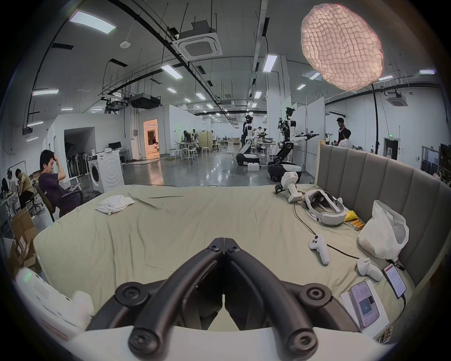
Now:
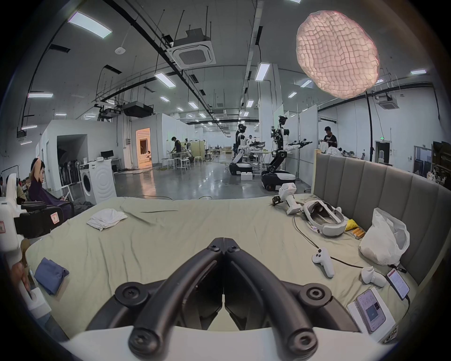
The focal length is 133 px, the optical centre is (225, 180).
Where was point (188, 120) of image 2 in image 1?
[196, 111]
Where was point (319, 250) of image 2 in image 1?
[316, 236]
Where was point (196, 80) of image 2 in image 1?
[203, 71]
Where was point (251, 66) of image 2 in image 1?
[259, 57]
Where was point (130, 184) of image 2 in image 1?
[138, 174]
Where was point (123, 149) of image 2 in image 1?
[131, 140]
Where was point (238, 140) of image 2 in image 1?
[245, 130]
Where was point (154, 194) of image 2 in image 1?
[162, 184]
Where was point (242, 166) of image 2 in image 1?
[249, 156]
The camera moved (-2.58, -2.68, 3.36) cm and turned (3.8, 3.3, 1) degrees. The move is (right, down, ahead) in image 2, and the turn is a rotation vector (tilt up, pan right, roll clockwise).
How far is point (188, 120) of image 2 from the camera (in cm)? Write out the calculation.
In image 1: (196, 111)
Lens distortion: too large to triangulate
Estimated depth ~ 704.8 cm
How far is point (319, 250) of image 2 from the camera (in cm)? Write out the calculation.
In image 1: (316, 236)
Lens distortion: too large to triangulate
Estimated depth ~ 37.0 cm
